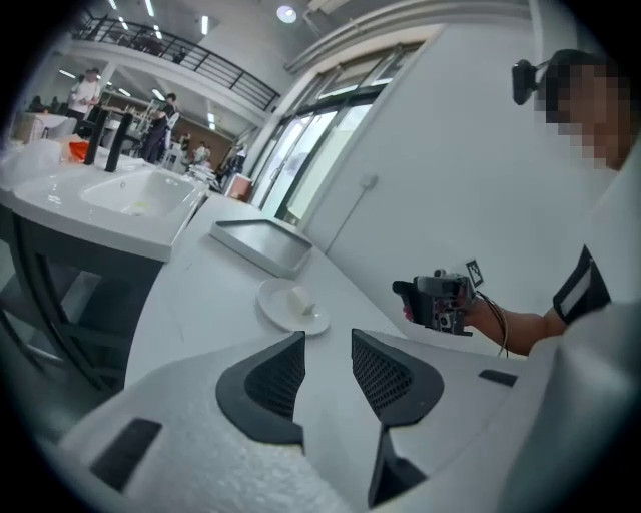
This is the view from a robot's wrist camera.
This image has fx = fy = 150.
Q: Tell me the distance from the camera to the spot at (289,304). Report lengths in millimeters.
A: 295 millimetres
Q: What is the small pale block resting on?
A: A white plate
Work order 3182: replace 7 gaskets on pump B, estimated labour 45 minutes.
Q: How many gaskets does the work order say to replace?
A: 7 gaskets
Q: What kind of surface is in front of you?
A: It is a smooth white countertop with a sink at one end.
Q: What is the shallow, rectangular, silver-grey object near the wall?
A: A metal tray
